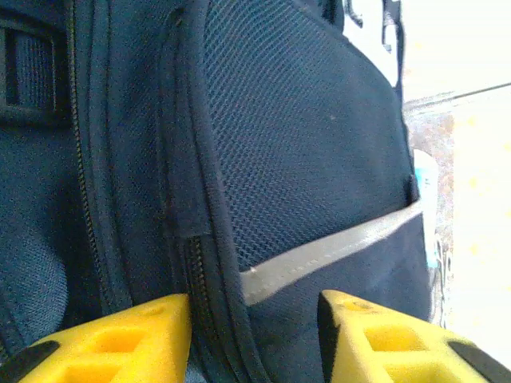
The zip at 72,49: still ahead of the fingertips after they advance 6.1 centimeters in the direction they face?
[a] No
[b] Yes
[a] No
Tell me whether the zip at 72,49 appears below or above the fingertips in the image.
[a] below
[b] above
[b] above
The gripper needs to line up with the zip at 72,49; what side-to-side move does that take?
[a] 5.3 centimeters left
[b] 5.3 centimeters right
[a] 5.3 centimeters left
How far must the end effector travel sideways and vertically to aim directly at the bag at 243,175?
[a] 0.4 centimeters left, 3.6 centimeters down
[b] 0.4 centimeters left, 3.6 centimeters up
[b] 0.4 centimeters left, 3.6 centimeters up
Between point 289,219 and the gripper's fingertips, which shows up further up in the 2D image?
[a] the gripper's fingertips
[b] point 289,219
[b] point 289,219
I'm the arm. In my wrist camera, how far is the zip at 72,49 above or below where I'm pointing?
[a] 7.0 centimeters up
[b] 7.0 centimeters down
[a] 7.0 centimeters up
